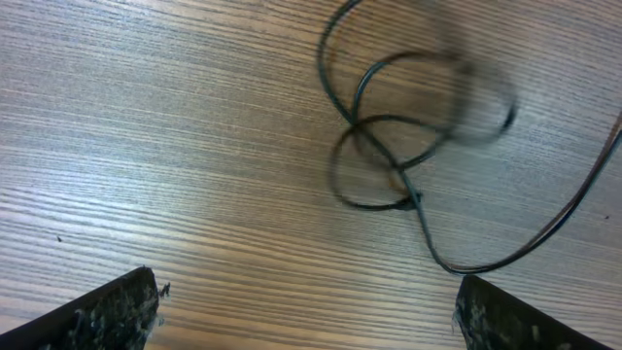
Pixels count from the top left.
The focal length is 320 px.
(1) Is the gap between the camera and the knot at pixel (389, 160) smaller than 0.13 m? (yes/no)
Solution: no
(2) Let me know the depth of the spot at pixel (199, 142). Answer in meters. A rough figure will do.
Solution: 0.20 m
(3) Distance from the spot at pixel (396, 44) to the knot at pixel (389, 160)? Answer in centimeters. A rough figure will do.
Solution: 7 cm
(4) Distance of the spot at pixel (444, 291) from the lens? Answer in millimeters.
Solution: 266 mm
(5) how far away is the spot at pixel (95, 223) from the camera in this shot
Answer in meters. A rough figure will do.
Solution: 0.22 m
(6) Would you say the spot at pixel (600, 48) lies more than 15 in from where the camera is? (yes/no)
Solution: no
